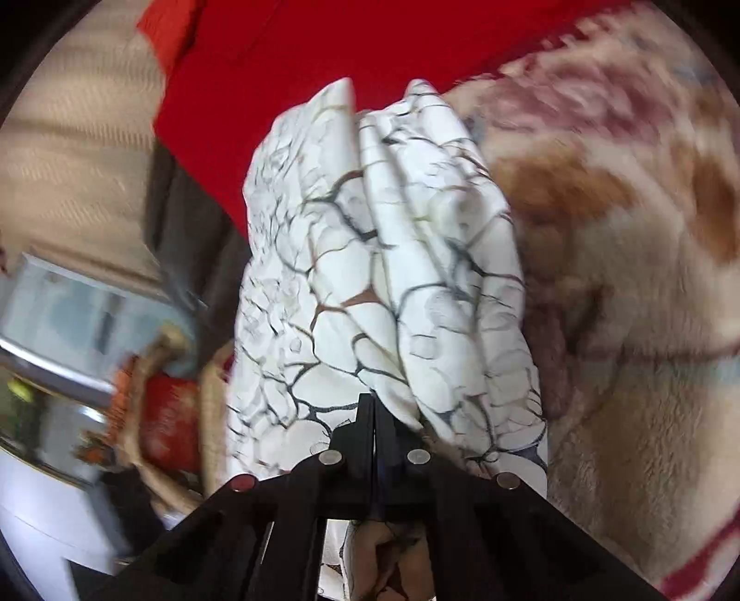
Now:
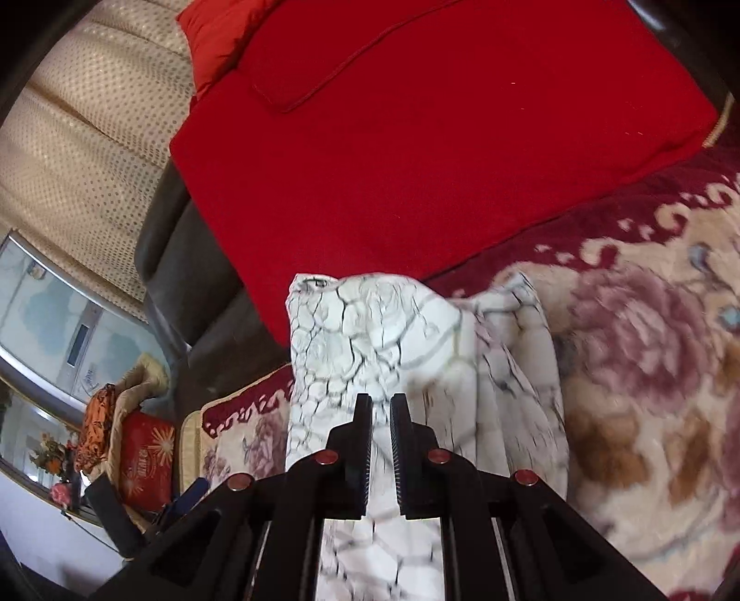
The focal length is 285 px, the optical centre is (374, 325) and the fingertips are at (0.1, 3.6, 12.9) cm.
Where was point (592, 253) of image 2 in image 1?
[513, 68]
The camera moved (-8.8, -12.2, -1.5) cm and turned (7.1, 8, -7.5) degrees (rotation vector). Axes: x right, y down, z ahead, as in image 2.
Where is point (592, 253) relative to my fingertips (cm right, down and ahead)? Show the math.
In image 1: (513, 68)
Lens distortion: large, but it has little effect on this depth
With the camera's turn undone = (513, 68) rotated by (-7.1, -8, 7.5) degrees = (482, 152)
Shift in x = 482 - 592 = -110 px
Pixels from centre = 482 - 374 = 108 px
Depth = (focal length * move right - pixels from centre * move ahead) / shift = (285 * (-8.8) - 108 * (-1.5)) / (-110) = (-2508 - (-162)) / (-110) = -2346 / (-110) = 21.3 cm
Right of the camera: about 21.4 cm
Down from the camera: about -7.1 cm
From the fingertips = (right, down, depth) - fingertips = (21.4, -7.1, 21.3) - (0.1, 3.6, 12.9) = (21.3, -10.7, 8.4) cm
Would the fingertips close on that exact spot? no
